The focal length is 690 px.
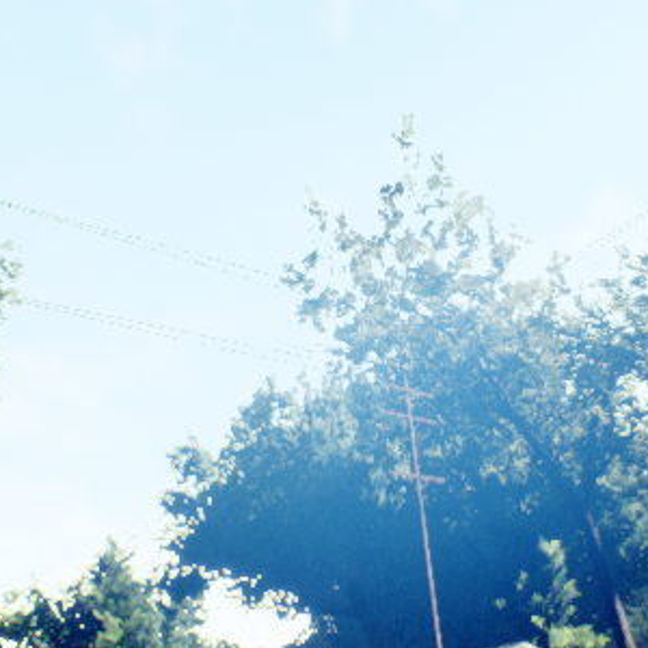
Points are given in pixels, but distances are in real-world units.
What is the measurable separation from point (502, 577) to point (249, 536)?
24064 millimetres

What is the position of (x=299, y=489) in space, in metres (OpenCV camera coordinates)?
(-1.73, 15.38, 64.11)

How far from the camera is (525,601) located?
179ft

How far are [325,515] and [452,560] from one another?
12.8 meters

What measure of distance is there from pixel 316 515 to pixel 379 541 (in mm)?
9750

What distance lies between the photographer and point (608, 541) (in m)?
60.9

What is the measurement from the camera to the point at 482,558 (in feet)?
193

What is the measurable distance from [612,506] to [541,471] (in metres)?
7.86

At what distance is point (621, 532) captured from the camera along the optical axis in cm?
6080

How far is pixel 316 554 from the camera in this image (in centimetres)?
6234

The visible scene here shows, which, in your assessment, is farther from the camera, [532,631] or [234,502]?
[234,502]

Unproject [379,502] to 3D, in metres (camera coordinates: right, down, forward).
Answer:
(4.80, 14.48, 55.20)

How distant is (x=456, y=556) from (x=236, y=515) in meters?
19.7

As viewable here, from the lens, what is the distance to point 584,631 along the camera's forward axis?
176 feet

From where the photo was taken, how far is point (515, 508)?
178 ft

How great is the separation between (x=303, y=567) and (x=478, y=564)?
49.3 ft

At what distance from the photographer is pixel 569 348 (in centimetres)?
3311

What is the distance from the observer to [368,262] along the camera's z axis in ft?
113

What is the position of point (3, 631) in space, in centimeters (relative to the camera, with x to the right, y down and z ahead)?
(-2908, 2896, 6945)

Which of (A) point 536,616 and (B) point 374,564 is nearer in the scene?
(A) point 536,616
